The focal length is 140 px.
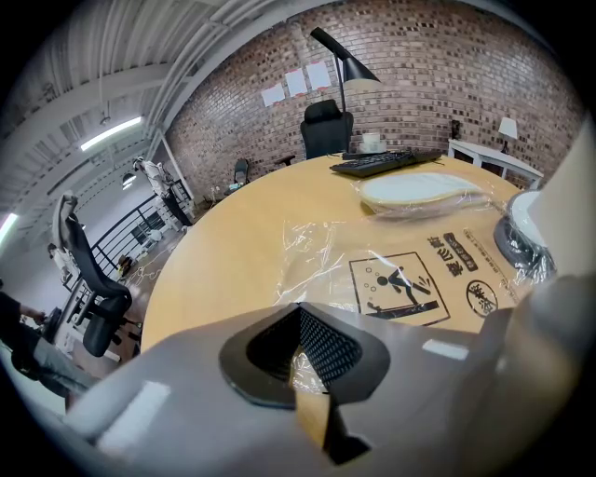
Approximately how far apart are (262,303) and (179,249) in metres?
0.29

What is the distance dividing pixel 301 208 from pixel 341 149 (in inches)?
46.04

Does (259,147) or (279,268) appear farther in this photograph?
(259,147)

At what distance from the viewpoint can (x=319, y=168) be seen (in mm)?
471

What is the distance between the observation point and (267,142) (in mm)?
1754

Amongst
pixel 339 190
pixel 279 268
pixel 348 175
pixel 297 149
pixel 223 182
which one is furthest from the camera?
pixel 223 182

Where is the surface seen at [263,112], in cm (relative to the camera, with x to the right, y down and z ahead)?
(-45.3, -165.1, 147.2)

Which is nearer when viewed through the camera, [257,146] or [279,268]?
[279,268]

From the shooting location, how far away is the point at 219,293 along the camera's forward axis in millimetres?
147

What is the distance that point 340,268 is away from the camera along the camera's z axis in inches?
5.45

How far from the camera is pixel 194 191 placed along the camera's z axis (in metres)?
3.45

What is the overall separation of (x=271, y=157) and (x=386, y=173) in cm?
199.6

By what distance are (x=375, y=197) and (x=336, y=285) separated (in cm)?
12.4

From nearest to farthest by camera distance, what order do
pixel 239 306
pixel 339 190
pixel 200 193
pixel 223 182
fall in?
pixel 239 306 → pixel 339 190 → pixel 223 182 → pixel 200 193

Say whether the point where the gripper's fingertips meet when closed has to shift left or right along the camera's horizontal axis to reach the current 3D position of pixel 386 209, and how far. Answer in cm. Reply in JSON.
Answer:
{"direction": "right", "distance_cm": 10.6}

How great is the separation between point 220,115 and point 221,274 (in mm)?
2777

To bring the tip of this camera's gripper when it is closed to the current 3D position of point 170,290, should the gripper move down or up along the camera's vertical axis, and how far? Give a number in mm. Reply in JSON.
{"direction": "down", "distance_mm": 31}

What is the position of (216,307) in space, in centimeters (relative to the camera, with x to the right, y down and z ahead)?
(-8.9, 7.8, 13.2)

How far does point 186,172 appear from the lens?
3045 mm

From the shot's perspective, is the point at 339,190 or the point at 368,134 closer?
the point at 339,190

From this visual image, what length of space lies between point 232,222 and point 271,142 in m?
1.95

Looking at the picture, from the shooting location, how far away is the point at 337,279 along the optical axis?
129mm

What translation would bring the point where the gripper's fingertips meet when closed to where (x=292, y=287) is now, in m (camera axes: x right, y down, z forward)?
(-0.012, -0.004, 0.021)

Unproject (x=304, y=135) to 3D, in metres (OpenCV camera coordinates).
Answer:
(0.066, -1.008, 1.220)

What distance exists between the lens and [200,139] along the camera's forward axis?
7.047 feet

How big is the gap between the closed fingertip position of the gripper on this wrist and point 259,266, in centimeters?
8.0

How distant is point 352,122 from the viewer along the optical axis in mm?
959
